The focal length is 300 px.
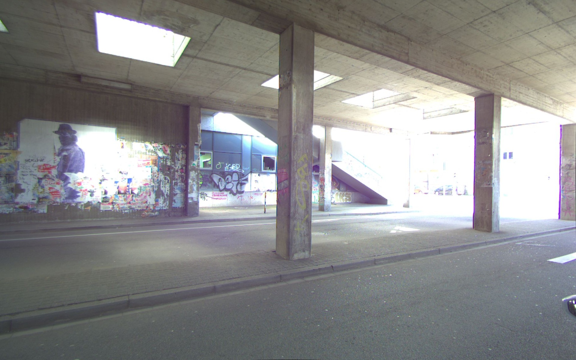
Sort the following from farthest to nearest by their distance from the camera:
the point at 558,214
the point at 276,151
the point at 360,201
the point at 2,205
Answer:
the point at 360,201 > the point at 558,214 > the point at 2,205 > the point at 276,151

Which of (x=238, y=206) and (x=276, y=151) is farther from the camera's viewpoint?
(x=238, y=206)

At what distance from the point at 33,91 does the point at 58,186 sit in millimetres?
3071

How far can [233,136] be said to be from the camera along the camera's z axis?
671 inches

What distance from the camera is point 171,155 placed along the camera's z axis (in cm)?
1203

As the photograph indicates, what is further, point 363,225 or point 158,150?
point 158,150

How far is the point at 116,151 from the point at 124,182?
1.15 meters

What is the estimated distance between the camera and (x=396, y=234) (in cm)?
765

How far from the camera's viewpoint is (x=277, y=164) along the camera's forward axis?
5526 mm

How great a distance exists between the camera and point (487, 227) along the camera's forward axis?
8.94 meters

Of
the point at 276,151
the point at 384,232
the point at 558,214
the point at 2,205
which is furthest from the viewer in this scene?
the point at 558,214

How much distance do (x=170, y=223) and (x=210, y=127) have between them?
23.9 feet

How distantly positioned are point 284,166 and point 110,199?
871 centimetres

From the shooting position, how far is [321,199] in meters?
15.9

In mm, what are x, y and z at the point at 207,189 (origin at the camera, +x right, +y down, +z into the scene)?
(-4592, 382, 16311)

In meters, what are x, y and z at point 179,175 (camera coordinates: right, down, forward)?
(-4.61, -0.28, 12.26)

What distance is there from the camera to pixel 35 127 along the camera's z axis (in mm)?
9820

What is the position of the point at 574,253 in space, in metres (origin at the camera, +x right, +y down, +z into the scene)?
(6.31, 1.51, 6.55)

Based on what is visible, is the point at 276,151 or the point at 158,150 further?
the point at 158,150

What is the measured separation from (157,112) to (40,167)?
4226 mm

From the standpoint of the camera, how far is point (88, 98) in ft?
34.7

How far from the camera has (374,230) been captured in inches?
355

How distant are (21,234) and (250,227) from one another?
6.19 m
